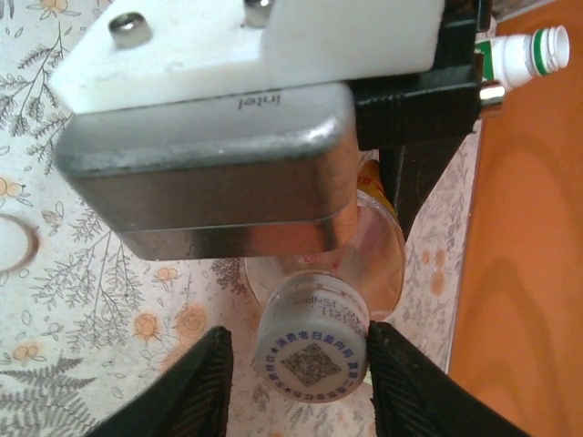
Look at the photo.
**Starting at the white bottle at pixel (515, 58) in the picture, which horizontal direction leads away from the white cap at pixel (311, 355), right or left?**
right

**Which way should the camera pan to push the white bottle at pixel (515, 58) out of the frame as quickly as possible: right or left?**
left

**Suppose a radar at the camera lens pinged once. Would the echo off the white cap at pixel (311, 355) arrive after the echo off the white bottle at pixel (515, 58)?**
no

